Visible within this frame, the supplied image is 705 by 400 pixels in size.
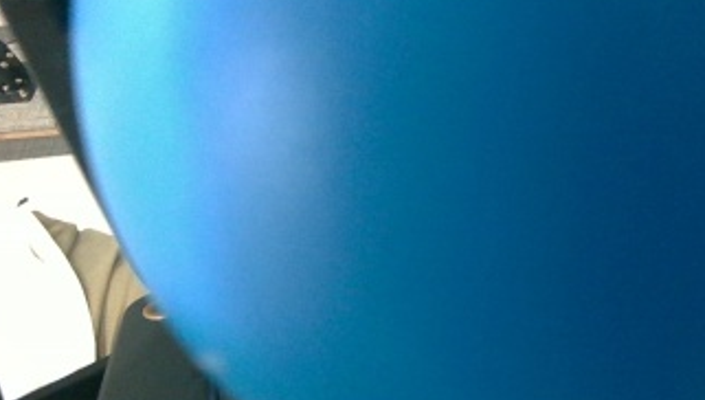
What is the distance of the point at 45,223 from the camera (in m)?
0.407

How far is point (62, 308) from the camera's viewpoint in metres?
0.355

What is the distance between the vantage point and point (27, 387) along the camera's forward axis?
1.032ft

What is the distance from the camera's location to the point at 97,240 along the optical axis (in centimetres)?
42.7

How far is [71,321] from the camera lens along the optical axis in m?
0.353

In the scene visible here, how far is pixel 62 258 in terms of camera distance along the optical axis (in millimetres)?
382

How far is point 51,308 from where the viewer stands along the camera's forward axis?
351 millimetres
